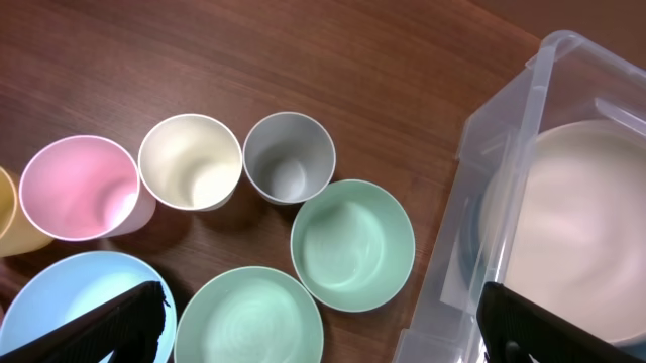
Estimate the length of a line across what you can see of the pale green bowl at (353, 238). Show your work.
Actual span ≈ 11.7 cm
Opposite edges: (315, 196), (392, 298)
Span in the image = sqrt((392 - 315)^2 + (298 - 196)^2) = 128 px
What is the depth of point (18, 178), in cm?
23.9
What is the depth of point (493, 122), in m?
0.336
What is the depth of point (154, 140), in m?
0.255
